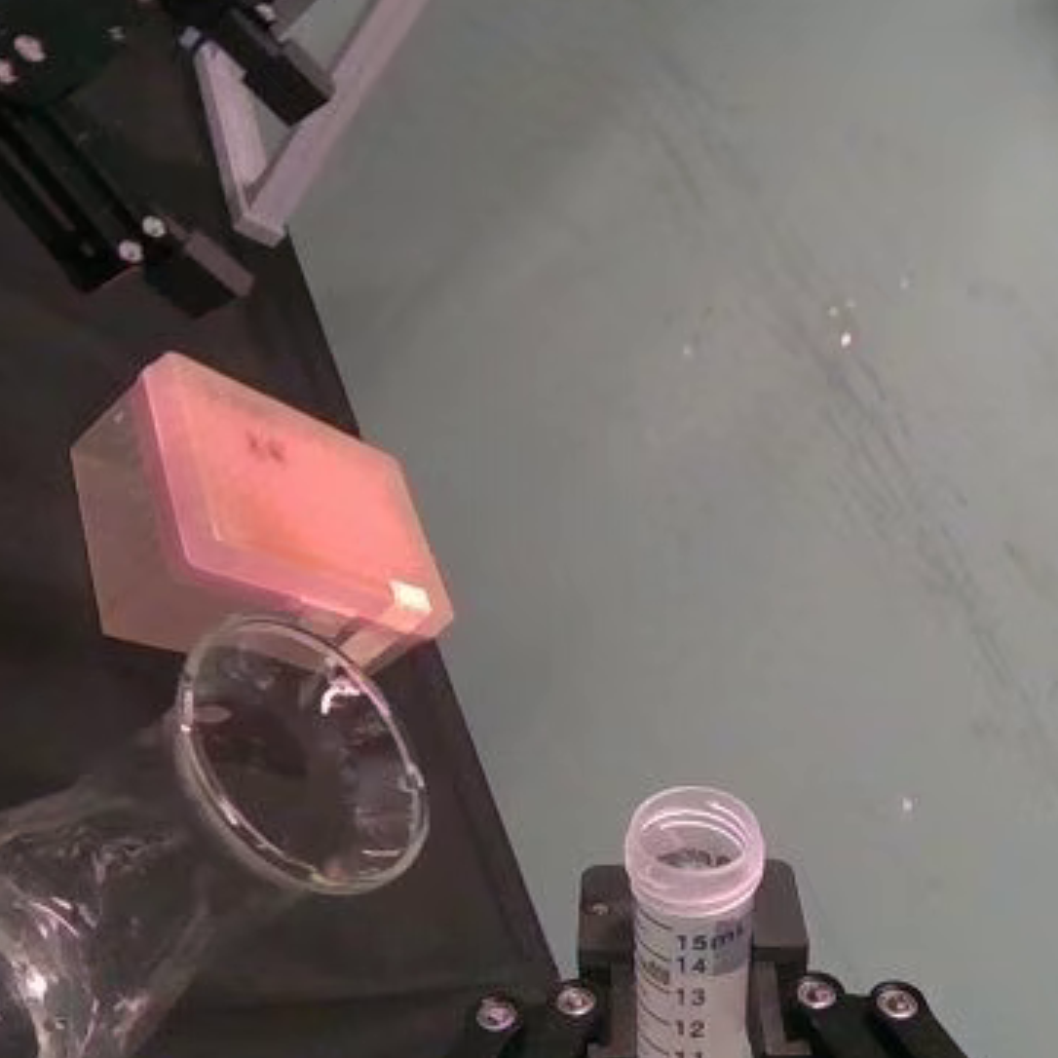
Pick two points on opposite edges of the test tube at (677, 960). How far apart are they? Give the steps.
Physical size ≈ 1.4 cm
Endpoints: (635, 960), (749, 960)
Apparent size = 749 - 635 = 114 px
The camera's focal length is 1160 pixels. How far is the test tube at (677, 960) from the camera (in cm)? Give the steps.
Depth = focal length × physical size / apparent size = 1160 × 1.4 / 114 = 14.2 cm
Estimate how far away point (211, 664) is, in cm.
16.2
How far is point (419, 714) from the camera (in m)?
0.471
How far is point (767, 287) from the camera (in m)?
0.889
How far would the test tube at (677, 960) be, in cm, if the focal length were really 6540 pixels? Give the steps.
Depth = focal length × physical size / apparent size = 6540 × 1.4 / 114 = 80.3 cm
